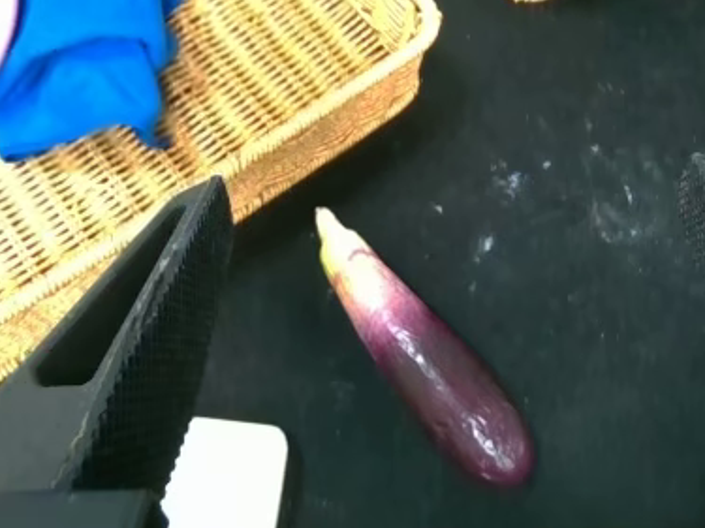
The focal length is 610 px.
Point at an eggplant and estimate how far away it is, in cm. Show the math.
Location: (444, 382)
Edges: (316, 218), (521, 482)
Apparent span = √((521 - 316)² + (482 - 218)²) = 334 px
Real span ≈ 17.2 cm
Depth = focal length · real span / apparent span = 610 · 17.2 / 334 = 31.4 cm
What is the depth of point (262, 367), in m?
0.32
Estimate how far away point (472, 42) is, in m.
0.41
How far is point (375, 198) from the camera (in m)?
0.36
